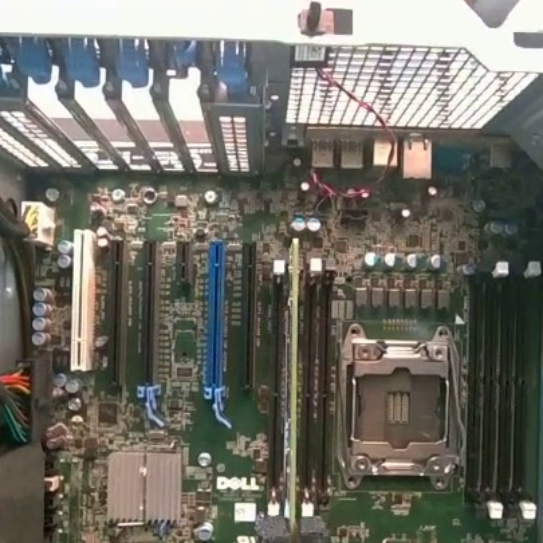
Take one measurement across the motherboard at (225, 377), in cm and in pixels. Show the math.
Physical span ≈ 30.5 cm
Opposite edges: (54, 377), (535, 377)
Span in pixels = 535 − 54 = 481 px
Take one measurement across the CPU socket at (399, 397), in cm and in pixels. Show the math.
Physical span ≈ 8.4 cm
Opposite edges: (398, 474), (400, 340)
Span in pixels = √((400 − 398)² + (474 − 340)²) = 134 px
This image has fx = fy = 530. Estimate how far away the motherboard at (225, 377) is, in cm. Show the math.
Depth = focal length × physical span / span in pixels = 530 × 30.5 / 481 = 33.6 cm
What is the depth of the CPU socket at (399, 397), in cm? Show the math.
Depth = focal length × physical span / span in pixels = 530 × 8.4 / 134 = 33.2 cm
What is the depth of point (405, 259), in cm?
33.2
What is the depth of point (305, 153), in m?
0.330
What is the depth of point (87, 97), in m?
0.229
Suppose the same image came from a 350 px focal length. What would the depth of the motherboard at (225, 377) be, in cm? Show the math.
Depth = focal length × physical span / span in pixels = 350 × 30.5 / 481 = 22.2 cm
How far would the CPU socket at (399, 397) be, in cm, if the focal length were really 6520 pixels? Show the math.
Depth = focal length × physical span / span in pixels = 6520 × 8.4 / 134 = 408.7 cm
